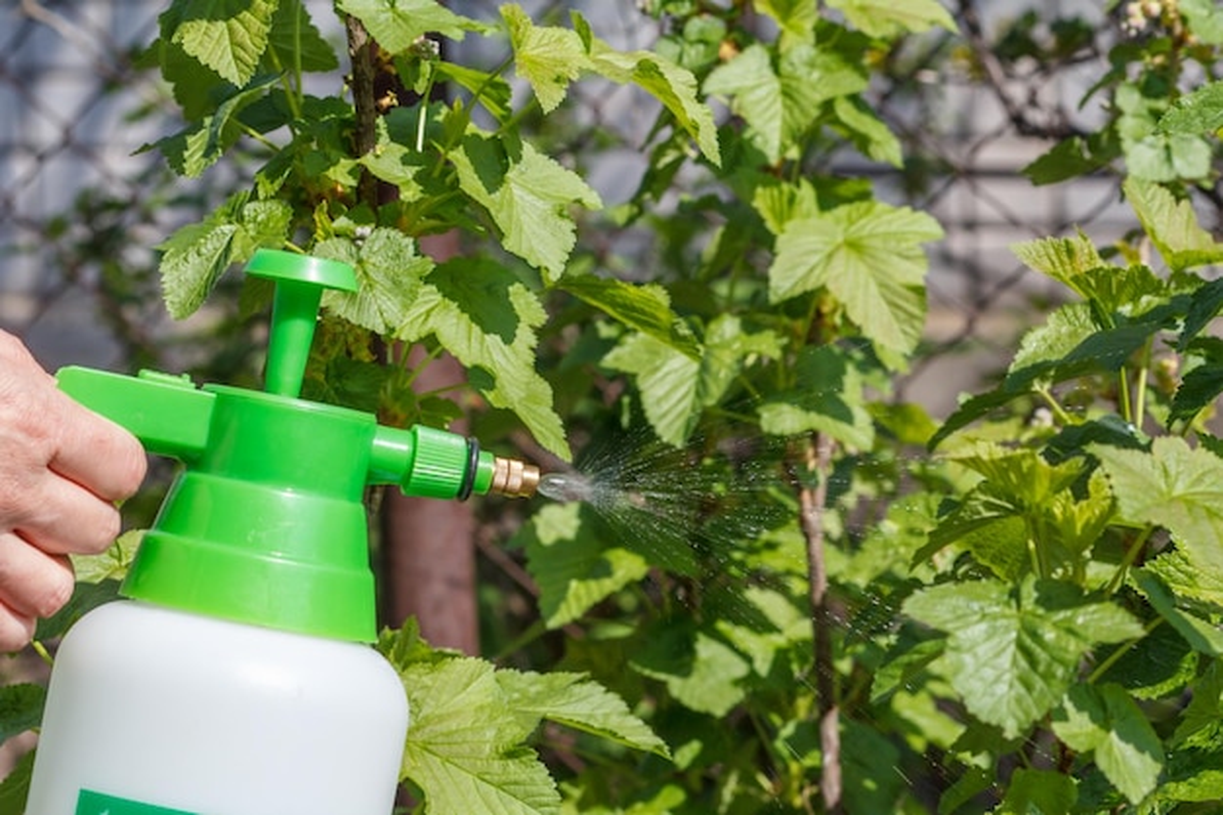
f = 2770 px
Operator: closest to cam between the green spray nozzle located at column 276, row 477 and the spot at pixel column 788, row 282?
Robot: the green spray nozzle located at column 276, row 477
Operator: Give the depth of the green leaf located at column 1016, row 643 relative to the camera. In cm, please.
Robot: approximately 107.4cm
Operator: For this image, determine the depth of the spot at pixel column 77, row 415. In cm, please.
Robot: approximately 102.4cm
